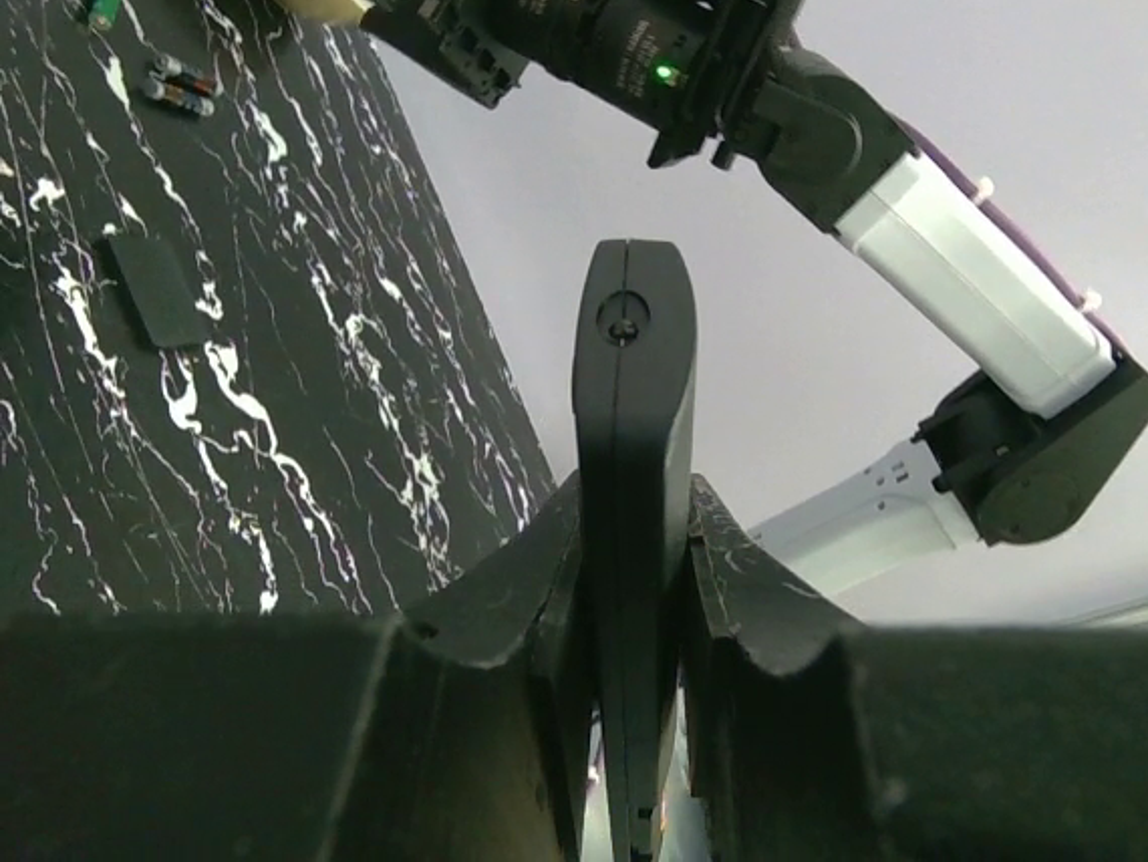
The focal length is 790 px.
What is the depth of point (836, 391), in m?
0.83
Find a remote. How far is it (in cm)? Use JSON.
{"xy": [633, 399], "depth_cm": 8.3}
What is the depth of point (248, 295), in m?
0.45
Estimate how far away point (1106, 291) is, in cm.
77.0
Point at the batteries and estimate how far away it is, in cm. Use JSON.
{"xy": [176, 95], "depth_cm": 44.3}
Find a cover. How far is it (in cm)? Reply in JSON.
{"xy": [152, 289], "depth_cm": 37.5}
